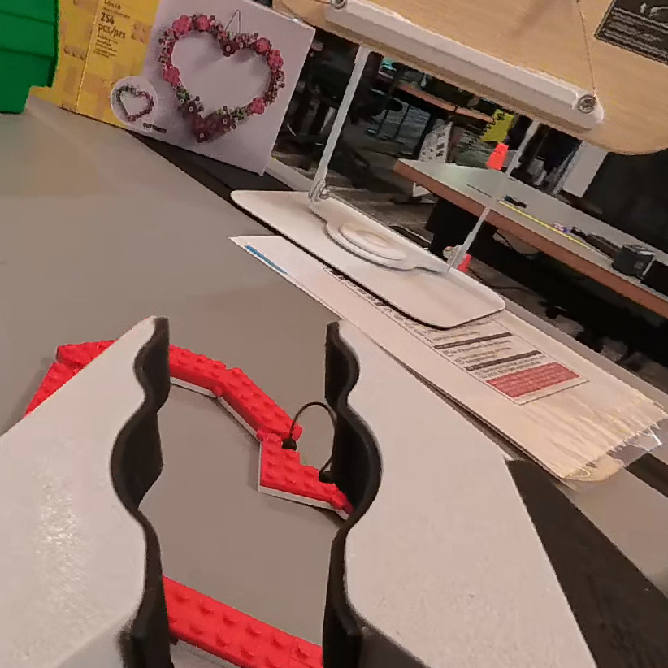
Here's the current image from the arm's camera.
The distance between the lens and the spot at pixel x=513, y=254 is 188 centimetres.
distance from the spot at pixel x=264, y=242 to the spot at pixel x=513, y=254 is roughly 147 centimetres
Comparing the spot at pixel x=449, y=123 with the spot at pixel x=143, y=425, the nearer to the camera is the spot at pixel x=143, y=425.
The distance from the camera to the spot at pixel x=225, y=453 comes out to 27 centimetres.
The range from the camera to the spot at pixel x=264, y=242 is 51 centimetres.
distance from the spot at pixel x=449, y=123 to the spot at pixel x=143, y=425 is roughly 468 centimetres
